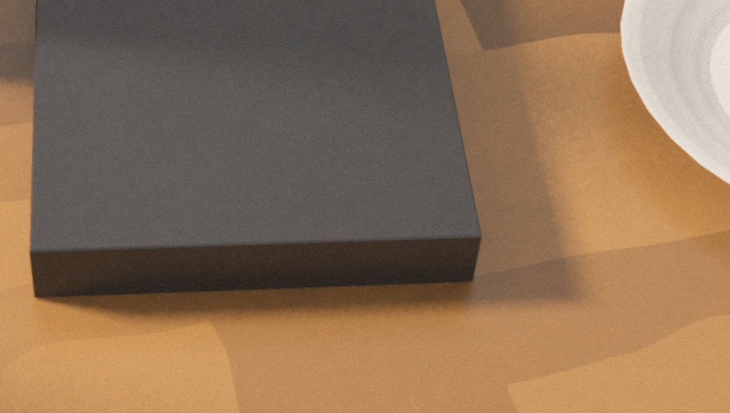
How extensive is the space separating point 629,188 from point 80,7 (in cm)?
27.9

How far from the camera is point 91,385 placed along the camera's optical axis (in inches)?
28.39

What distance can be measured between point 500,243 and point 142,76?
18.4cm

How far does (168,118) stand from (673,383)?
25.6cm

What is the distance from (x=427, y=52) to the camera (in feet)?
2.698

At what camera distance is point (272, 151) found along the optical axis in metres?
0.772

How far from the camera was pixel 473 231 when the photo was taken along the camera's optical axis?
75.0 centimetres

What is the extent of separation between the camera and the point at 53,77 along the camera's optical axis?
0.792 meters

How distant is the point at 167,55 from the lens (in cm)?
80.7

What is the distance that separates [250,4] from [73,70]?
95 millimetres

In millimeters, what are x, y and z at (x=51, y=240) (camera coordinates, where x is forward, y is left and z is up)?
(728, 134, -15)

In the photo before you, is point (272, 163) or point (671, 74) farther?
point (671, 74)

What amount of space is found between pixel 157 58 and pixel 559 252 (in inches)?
8.25

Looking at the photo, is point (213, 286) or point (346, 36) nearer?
point (213, 286)

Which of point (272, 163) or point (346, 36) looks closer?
point (272, 163)

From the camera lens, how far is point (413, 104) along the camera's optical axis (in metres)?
0.799

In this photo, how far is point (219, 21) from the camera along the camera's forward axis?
2.709 feet

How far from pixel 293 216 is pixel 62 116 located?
119mm

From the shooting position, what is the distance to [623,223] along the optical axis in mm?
804

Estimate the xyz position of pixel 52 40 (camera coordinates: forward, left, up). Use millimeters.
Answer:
(808, 148, 79)

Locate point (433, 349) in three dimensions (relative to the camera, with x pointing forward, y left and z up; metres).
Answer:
(0.747, -0.030, -0.063)
